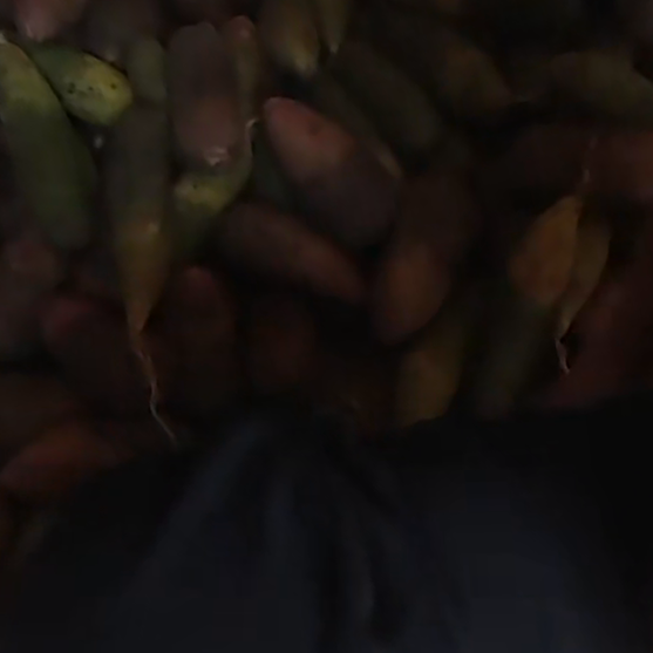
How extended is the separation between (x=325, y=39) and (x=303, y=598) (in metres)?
0.73

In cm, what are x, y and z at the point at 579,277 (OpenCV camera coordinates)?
(22.4, -4.3, 69.4)

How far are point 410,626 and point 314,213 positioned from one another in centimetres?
52.1

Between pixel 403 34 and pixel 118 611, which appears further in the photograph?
pixel 403 34

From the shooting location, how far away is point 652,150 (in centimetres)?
67.0

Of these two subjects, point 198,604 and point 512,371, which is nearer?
point 198,604

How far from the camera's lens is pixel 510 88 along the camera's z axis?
2.386 feet

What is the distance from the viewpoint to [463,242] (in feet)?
2.35

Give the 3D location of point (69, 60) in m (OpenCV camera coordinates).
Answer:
(-0.249, -0.257, 0.794)

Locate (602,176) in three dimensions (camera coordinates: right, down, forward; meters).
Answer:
(0.231, -0.125, 0.665)

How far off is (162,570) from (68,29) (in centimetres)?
68.6

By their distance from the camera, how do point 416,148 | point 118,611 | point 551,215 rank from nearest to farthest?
point 118,611 → point 551,215 → point 416,148

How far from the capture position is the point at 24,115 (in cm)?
74.7

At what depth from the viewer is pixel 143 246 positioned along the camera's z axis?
2.192ft

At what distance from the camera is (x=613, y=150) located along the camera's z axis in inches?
26.45

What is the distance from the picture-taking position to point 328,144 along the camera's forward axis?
70.1cm

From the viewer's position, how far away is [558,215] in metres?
0.68

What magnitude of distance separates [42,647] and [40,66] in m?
0.66

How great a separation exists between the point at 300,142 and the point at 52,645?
1.739 feet

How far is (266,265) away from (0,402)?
0.871 feet

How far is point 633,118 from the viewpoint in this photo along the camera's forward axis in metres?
0.69

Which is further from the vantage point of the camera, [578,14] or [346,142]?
[578,14]

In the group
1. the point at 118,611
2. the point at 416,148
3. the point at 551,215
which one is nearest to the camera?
the point at 118,611
